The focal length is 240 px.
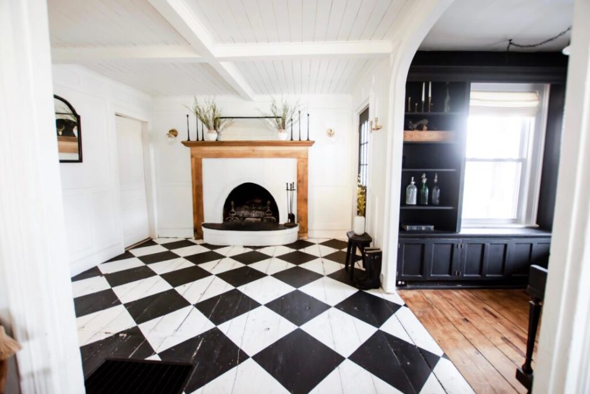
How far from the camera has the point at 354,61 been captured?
2850 millimetres

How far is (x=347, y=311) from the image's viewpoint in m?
2.16

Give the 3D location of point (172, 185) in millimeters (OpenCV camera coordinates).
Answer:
(-2235, -206, 4383)

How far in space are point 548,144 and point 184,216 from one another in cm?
525

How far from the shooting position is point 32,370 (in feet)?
2.80

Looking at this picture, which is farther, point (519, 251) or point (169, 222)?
point (169, 222)

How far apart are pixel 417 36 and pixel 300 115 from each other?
254cm

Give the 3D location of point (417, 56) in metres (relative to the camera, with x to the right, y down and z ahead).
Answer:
(1.25, -1.44, 2.47)

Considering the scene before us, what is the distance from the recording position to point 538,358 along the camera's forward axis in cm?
83

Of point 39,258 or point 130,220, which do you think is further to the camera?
point 130,220

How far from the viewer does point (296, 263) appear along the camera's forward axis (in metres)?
3.21

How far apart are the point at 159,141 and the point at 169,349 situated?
12.0 ft

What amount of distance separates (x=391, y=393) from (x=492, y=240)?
205 cm

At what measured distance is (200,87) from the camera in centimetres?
375

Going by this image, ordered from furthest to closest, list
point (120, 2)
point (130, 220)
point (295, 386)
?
point (130, 220)
point (120, 2)
point (295, 386)

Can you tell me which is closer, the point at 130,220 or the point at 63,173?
the point at 63,173

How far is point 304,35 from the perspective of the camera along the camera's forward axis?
220cm

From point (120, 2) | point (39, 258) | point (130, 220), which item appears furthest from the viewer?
point (130, 220)

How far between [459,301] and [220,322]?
2.26 meters

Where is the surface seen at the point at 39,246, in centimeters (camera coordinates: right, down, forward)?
(-87, 17, 82)

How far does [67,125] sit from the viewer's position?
284 centimetres

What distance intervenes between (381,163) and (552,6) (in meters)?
1.65

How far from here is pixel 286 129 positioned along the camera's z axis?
425 cm
